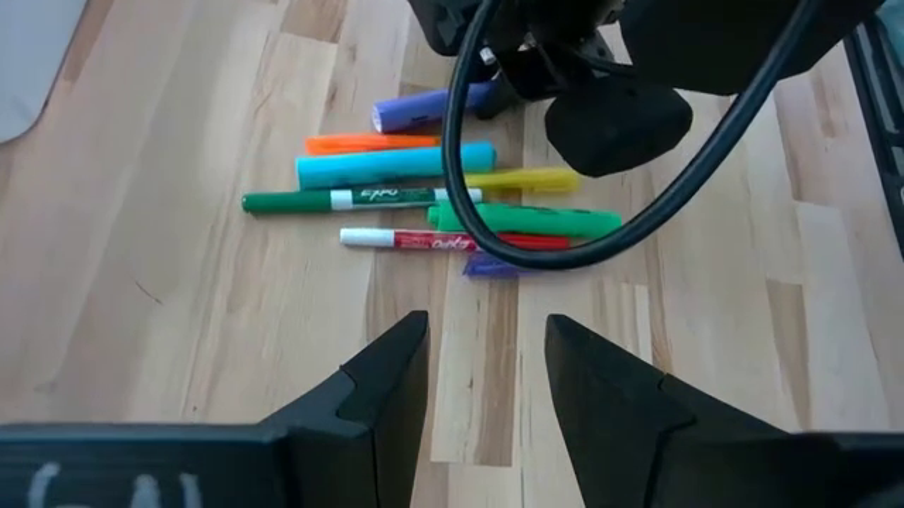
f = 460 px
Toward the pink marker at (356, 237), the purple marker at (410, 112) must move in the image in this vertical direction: down.
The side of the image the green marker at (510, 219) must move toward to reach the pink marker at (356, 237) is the left.
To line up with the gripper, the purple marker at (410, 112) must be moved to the right in this image.
